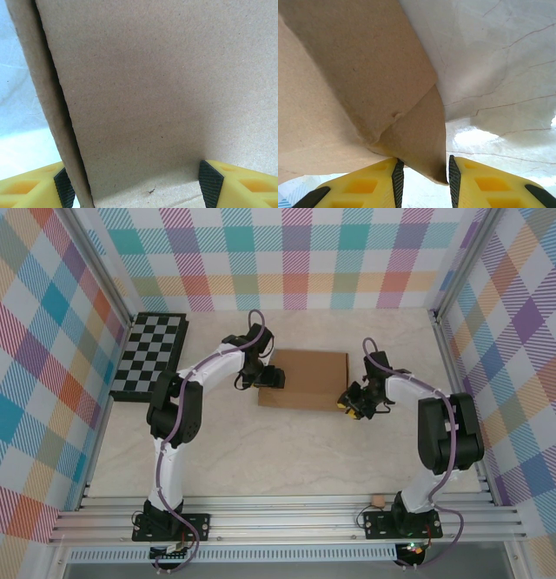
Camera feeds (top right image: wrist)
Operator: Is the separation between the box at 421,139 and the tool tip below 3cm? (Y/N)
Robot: Y
